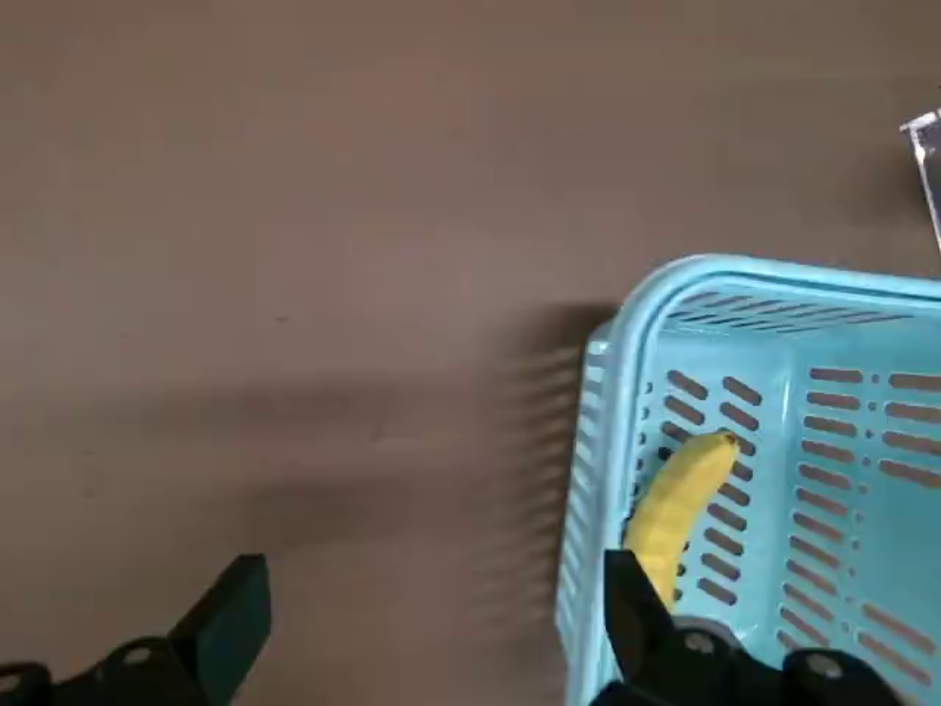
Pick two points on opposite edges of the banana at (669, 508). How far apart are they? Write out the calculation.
Physical span: about 3.6 cm
Opposite edges: (641, 496), (696, 520)
Apparent span = sqrt((696 - 641)^2 + (520 - 496)^2) = 60 px
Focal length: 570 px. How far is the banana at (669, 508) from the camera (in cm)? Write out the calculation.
Depth = focal length * physical span / apparent span = 570 * 3.6 / 60 = 34.2 cm
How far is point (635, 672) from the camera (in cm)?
10.0
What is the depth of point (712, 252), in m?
0.403
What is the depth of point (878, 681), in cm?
8.6
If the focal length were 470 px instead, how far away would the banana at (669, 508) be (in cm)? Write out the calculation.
Depth = focal length * physical span / apparent span = 470 * 3.6 / 60 = 28.2 cm
